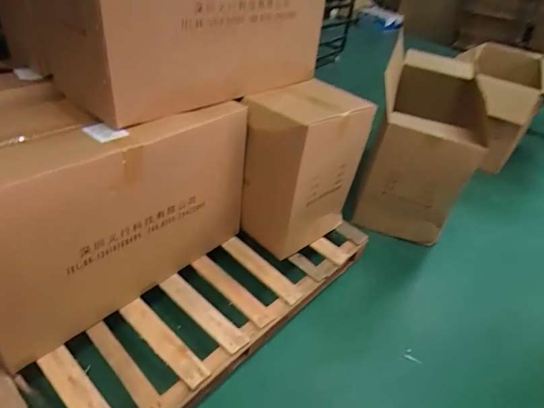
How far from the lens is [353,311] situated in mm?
1444

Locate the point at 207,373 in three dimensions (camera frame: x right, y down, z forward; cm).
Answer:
(-17.3, 45.6, 105.6)

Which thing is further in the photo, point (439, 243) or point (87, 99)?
point (439, 243)

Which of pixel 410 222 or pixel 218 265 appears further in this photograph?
pixel 410 222

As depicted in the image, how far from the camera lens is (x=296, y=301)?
1.28m

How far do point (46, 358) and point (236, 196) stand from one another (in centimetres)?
72.5

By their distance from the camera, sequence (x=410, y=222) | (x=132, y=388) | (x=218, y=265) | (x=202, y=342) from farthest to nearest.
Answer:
(x=410, y=222) > (x=218, y=265) > (x=202, y=342) > (x=132, y=388)

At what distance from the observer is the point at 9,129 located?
1.03 metres

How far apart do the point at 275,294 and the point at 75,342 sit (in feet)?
1.96

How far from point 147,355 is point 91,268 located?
0.937ft

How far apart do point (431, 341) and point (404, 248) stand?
0.37 meters

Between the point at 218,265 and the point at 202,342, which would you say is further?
the point at 218,265

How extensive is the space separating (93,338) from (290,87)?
3.355 ft

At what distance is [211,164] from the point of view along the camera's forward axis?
1125 mm

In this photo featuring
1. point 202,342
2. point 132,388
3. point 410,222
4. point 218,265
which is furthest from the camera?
point 410,222

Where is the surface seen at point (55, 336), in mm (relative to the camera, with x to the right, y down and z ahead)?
(-563, 344, 1020)

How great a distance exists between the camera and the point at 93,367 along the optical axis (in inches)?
40.53

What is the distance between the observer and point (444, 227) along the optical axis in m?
1.65

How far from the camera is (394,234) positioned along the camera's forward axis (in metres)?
1.62

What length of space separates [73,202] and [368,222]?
3.765 feet

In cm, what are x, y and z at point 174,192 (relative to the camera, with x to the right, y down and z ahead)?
(-27.3, -3.3, 109.5)

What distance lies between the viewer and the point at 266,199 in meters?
1.36

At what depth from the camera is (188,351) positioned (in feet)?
3.54
